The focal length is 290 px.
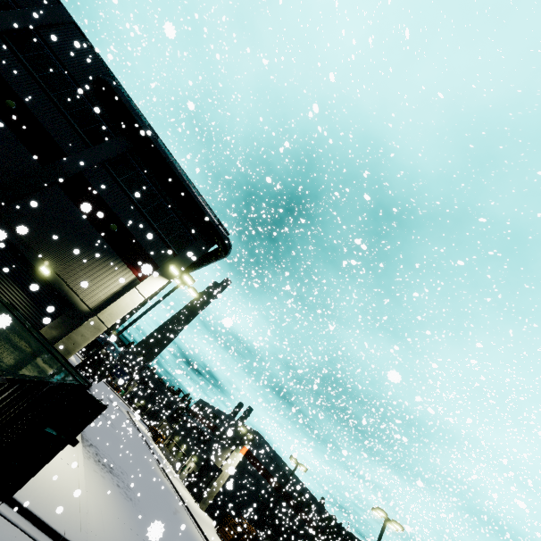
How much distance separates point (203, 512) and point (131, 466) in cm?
1685

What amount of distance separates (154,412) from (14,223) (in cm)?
7498

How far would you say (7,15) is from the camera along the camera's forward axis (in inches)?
606

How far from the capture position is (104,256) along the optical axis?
16512mm

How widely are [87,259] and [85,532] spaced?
12.2 m

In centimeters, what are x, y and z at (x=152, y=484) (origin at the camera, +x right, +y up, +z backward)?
(-1050, -1884, -2503)

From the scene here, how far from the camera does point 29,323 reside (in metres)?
4.92

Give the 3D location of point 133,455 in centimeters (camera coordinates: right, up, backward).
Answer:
(-1378, -1849, -2833)

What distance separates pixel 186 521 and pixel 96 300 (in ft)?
71.0

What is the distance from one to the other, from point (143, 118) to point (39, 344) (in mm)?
19398

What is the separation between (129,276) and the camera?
1711 centimetres

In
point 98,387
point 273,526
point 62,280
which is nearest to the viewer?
point 62,280

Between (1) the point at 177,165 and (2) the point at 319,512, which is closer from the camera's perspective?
(1) the point at 177,165

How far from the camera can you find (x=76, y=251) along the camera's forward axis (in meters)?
5.24

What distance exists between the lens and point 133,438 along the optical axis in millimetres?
37539

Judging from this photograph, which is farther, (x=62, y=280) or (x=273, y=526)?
(x=273, y=526)

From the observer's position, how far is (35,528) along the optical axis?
7.85 meters

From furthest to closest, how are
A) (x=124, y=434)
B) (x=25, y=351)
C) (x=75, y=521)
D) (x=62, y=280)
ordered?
(x=124, y=434) > (x=62, y=280) > (x=75, y=521) > (x=25, y=351)

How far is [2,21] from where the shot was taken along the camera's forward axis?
15.2 meters

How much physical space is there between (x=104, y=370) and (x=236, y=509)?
25773 millimetres

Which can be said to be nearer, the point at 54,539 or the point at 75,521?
the point at 54,539

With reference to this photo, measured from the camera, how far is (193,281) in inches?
674

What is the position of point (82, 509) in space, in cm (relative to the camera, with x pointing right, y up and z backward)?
(-688, -869, -1030)
